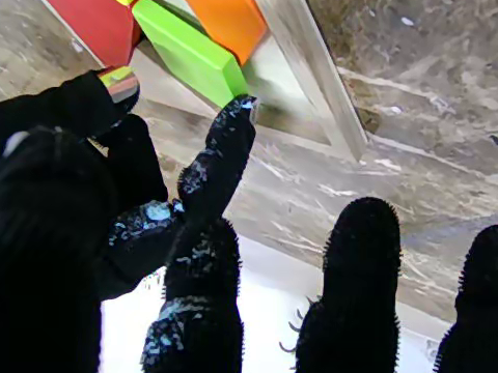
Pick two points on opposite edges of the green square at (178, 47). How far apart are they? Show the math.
Actual span ≈ 5.3 cm
Edge pixels: (134, 16), (243, 92)
Apparent span = √((243 - 134)² + (92 - 16)²) = 133 px
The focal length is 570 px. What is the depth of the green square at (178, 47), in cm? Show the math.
Depth = focal length · actual span / apparent span = 570 · 5.3 / 133 = 22.7 cm
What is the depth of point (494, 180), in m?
0.22
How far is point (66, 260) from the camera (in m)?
0.07
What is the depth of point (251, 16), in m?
0.19
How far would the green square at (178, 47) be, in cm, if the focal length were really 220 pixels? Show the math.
Depth = focal length · actual span / apparent span = 220 · 5.3 / 133 = 8.8 cm
